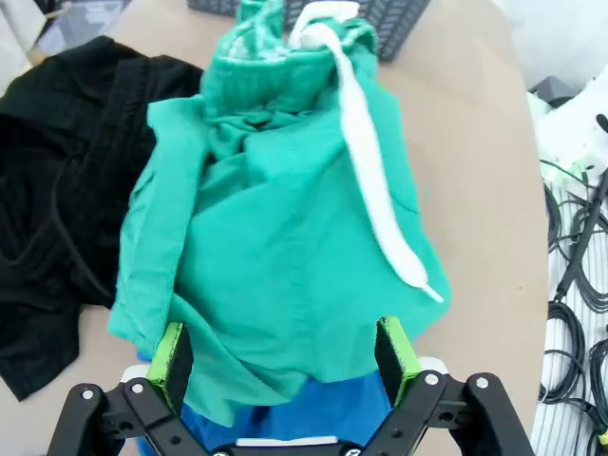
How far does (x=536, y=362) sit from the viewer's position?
29.8cm

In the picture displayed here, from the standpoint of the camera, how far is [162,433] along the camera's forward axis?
71 millimetres

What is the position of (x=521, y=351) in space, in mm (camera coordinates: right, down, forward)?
(232, 130, 298)

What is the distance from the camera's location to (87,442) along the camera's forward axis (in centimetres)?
6.5

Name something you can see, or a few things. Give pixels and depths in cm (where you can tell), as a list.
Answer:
- tan worktop (476, 143): 37.0 cm
- plain black soft garment (66, 190): 19.5 cm
- soft green garment (276, 237)
- white drawstring cord (366, 161)
- grey lattice basket (398, 23): 31.8 cm

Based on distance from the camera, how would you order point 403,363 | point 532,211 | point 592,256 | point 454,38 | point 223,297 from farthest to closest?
point 592,256 > point 454,38 > point 532,211 > point 223,297 > point 403,363

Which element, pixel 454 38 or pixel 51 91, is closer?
pixel 51 91

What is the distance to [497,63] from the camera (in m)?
0.44

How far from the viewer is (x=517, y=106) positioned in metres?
0.41

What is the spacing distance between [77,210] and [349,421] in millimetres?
252

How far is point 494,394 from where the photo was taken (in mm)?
81

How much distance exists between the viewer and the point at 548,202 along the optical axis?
54.2 cm

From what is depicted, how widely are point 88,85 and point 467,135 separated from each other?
1.325 ft

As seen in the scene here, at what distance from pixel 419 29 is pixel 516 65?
7.56 inches

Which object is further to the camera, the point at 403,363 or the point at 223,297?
the point at 223,297

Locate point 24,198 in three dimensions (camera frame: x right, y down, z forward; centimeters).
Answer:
(-22.0, -2.5, 20.8)

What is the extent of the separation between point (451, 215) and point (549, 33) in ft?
5.46

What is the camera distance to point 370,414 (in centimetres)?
24.4
